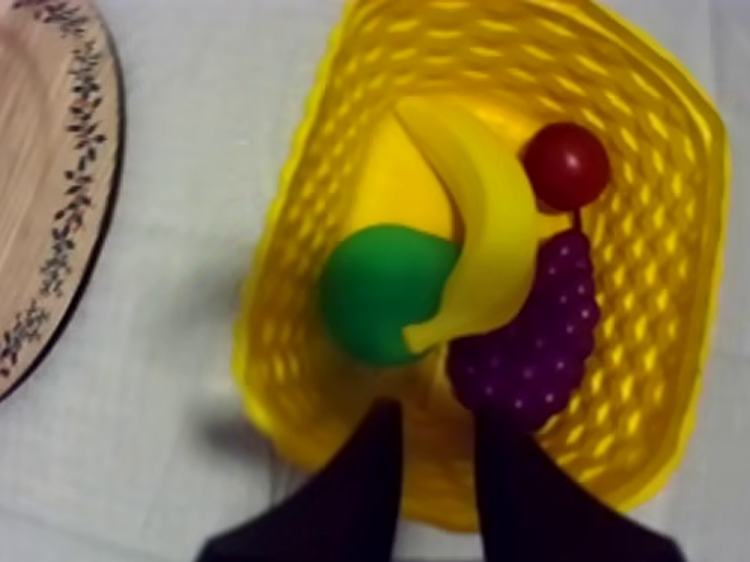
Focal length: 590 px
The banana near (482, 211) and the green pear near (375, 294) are 0.059 m apart.
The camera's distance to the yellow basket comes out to 0.258 m.
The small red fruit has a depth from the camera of 0.283 m.
